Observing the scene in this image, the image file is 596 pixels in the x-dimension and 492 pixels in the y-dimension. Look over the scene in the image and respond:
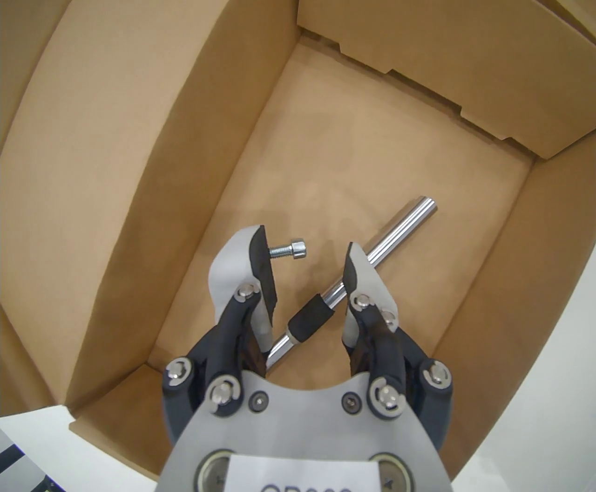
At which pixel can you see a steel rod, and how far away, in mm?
[382, 237], 167 mm

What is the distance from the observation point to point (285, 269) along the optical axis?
17.9 centimetres

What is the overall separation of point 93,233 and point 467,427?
0.814ft

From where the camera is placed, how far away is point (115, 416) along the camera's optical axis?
0.457ft

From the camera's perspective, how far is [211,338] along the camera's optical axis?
0.262 ft

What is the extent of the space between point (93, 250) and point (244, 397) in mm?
120

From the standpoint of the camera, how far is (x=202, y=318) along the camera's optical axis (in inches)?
7.22

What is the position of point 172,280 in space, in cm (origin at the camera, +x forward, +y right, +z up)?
(17.1, -9.4, -2.6)

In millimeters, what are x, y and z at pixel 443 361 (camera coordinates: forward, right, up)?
(166, 115, -88)

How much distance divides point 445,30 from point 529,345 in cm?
18.4

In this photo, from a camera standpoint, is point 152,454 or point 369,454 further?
point 152,454

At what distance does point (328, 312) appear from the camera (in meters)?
0.167

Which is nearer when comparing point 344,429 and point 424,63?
point 344,429

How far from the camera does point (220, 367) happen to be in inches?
2.66

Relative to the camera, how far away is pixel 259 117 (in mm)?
173

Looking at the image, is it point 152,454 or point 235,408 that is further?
point 152,454

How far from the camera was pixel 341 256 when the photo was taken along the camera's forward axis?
0.177 m

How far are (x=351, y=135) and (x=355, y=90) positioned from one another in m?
0.036

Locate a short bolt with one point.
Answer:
(288, 251)
